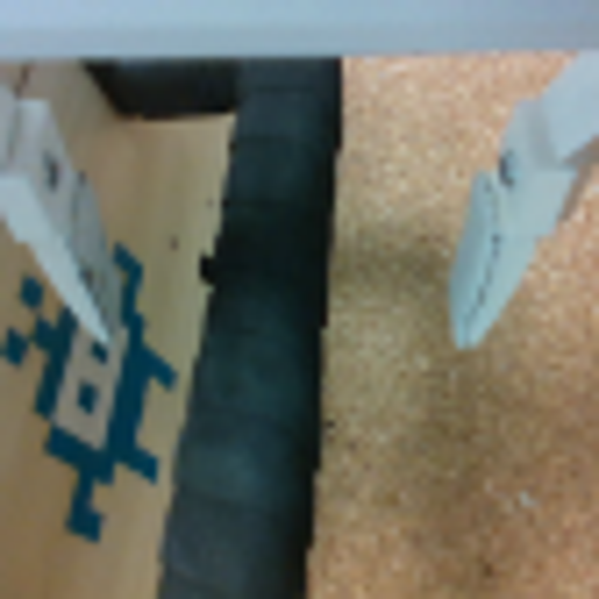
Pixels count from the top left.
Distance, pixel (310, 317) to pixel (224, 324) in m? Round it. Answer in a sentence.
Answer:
The distance is about 0.02 m.
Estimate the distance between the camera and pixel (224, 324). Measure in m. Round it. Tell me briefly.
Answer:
Somewhere near 0.17 m.
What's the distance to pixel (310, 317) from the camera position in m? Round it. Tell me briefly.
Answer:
Close to 0.17 m.
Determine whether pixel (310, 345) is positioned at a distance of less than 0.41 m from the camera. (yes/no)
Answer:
Yes.
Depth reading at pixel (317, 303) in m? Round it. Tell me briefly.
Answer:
Maybe 0.18 m.
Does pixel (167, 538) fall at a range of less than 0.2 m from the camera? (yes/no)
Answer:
Yes.
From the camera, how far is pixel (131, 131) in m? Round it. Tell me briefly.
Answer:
0.25 m or so.
